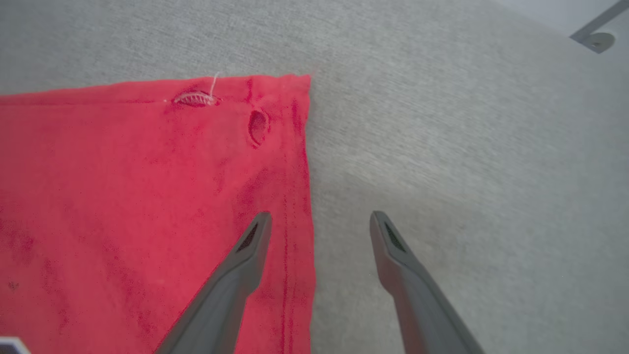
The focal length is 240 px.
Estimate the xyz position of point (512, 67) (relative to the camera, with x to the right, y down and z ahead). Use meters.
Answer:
(0.160, -0.088, 0.189)

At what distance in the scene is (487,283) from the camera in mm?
151

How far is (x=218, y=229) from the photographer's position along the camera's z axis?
133 mm

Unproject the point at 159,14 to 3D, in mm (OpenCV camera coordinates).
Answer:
(-107, -113, 163)

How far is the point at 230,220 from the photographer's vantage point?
134 mm

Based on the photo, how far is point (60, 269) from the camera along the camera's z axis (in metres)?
0.119

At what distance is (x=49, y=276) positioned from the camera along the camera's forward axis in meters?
0.118

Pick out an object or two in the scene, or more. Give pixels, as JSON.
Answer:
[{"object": "metal fitting", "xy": [596, 39]}]

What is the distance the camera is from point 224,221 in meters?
0.134

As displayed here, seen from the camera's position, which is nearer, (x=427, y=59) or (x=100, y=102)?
(x=100, y=102)

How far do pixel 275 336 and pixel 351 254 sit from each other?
6.0 centimetres

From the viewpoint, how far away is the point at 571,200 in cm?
17.3

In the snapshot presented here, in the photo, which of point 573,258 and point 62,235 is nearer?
point 62,235

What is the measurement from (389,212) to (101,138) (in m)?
0.173

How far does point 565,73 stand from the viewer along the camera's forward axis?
0.652 feet

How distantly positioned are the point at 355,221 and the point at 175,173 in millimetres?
109

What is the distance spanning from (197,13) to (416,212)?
201 millimetres

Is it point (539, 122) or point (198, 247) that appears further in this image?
point (539, 122)
